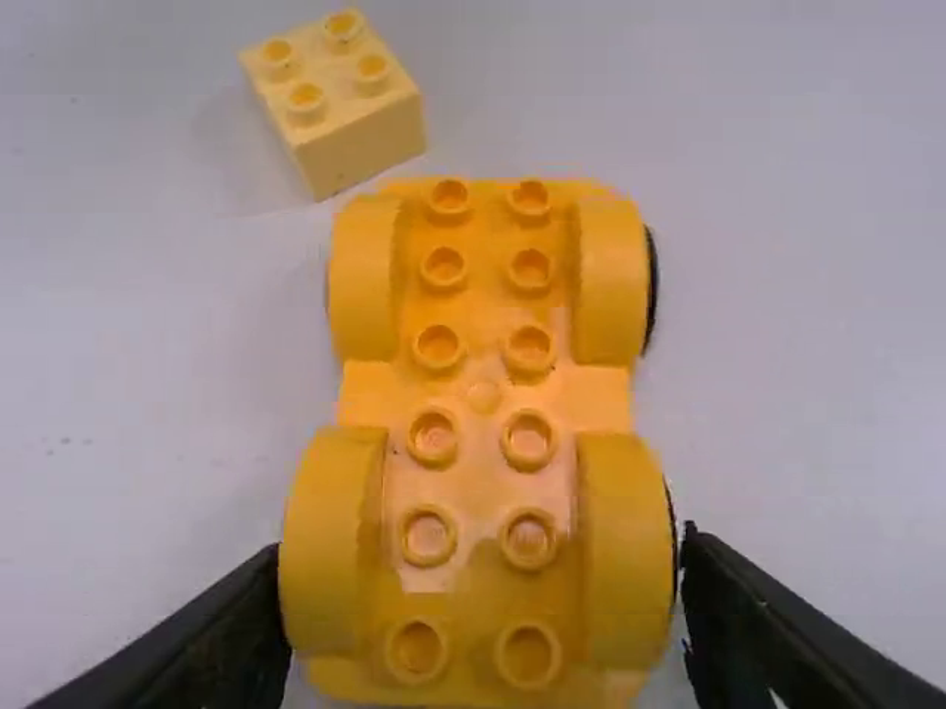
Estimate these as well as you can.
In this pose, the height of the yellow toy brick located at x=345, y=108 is 0.023 meters.
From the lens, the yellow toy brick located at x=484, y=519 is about 0.090 meters away.
